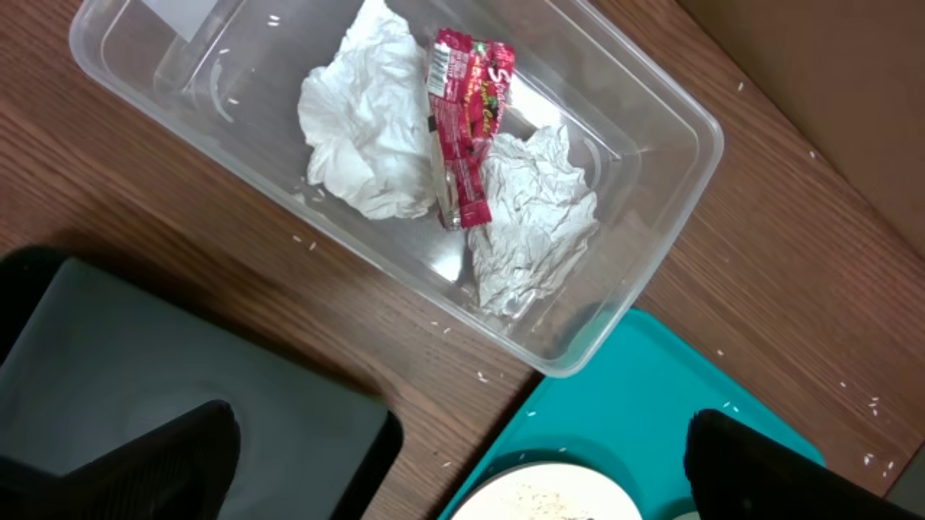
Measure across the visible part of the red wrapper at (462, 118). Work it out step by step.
Real size ≈ 13.3 cm
Edge pixels: (446, 227), (474, 40)
Size in pixels = √((474 - 446)² + (227 - 40)²) = 189 px
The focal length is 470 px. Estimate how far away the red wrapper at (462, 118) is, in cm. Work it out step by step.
Depth = focal length × real size / size in pixels = 470 × 13.3 / 189 = 33.1 cm
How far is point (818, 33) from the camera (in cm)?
33.0
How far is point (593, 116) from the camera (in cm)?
36.4
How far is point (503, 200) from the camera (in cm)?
34.1
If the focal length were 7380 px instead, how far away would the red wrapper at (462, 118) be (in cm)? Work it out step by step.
Depth = focal length × real size / size in pixels = 7380 × 13.3 / 189 = 519.3 cm
